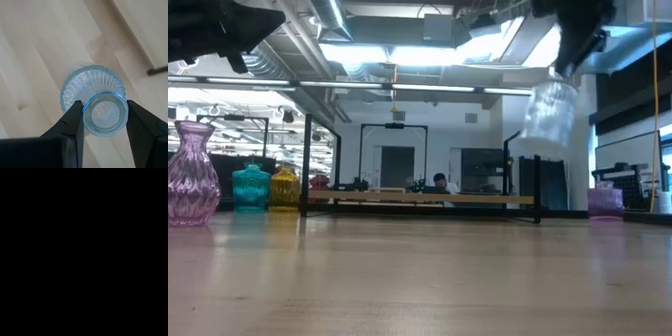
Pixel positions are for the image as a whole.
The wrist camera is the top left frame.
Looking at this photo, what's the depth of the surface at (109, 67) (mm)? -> 320 millimeters
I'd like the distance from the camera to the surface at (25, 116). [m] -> 0.323 meters
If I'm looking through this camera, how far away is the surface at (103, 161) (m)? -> 0.308 meters
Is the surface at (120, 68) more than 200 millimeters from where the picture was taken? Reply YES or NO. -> YES
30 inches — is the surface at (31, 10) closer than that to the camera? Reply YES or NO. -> YES
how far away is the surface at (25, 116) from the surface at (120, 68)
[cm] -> 22.4 centimeters
